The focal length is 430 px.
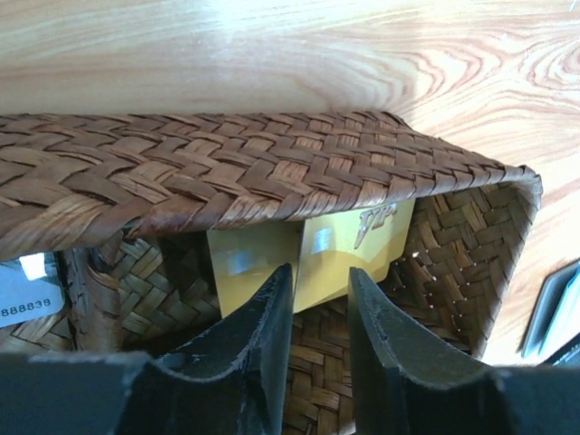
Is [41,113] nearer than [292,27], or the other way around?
[41,113]

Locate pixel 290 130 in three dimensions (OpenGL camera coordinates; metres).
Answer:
(0.001, 0.031, -0.154)

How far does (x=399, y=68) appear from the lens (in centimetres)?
19.7

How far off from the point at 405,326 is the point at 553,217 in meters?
0.34

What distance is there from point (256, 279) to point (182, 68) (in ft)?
0.26

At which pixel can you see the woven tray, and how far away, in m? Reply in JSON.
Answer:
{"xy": [193, 170], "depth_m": 0.104}

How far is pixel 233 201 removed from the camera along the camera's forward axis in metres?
0.09

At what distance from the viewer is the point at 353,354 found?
0.12 m

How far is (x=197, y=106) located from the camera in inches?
6.17

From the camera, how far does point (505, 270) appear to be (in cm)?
17.1

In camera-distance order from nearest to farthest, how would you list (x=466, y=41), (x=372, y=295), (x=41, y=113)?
(x=372, y=295) → (x=41, y=113) → (x=466, y=41)

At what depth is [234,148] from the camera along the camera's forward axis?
12.5 centimetres

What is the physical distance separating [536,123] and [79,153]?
0.925ft

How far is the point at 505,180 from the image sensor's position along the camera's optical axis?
13.6cm

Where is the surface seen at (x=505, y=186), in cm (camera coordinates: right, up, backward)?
(8.5, 1.2, -16.4)

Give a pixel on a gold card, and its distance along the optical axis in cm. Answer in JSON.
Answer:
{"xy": [342, 243], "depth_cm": 17.6}

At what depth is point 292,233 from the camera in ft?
0.53

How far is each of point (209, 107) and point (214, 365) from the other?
0.11 meters

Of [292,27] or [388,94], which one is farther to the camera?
[388,94]
